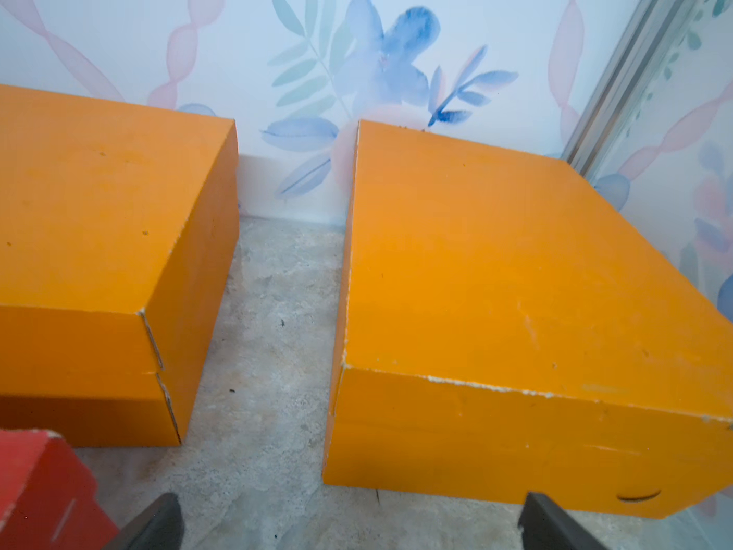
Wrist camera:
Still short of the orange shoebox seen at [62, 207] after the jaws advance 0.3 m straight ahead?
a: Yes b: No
b
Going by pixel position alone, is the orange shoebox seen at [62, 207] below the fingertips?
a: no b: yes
a
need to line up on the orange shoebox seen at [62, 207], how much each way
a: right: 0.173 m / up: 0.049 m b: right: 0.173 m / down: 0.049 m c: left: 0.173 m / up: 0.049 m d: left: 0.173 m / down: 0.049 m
c
